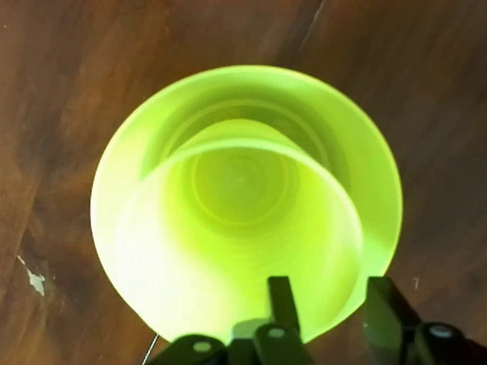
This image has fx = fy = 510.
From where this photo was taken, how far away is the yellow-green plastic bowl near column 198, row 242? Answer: 227 millimetres
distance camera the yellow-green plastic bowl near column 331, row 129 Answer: 201 millimetres
